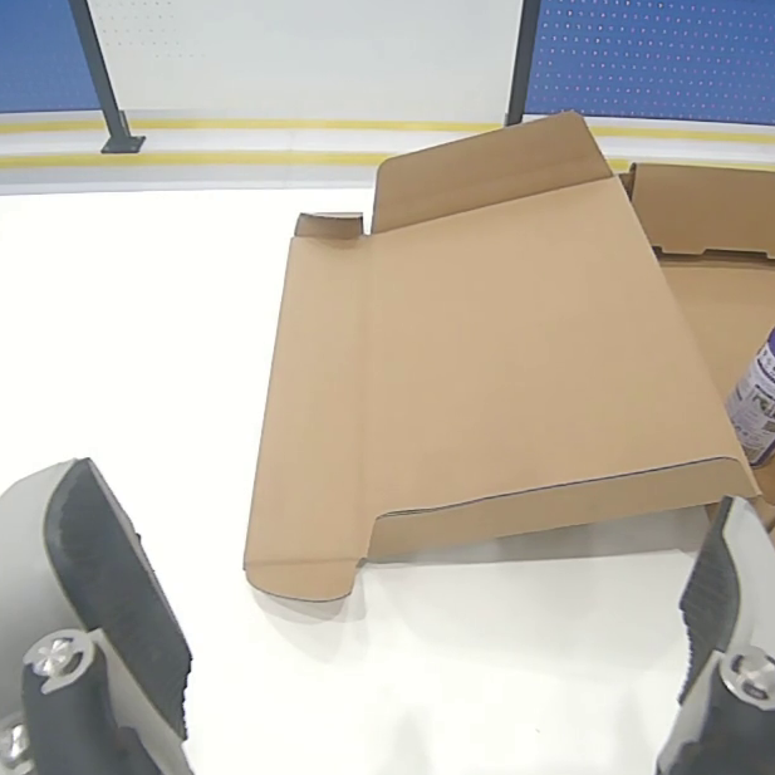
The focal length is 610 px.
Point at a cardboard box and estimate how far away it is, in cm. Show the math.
Location: (489, 366)
Endpoints: (267, 402), (673, 300)
Apparent size = √((673 - 267)² + (402 - 300)²) = 419 px
Actual size ≈ 26.8 cm
Distance = focal length · actual size / apparent size = 610 · 26.8 / 419 = 39.0 cm
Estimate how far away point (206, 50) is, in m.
1.982
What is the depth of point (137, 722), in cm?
8.5
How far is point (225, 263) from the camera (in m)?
0.485
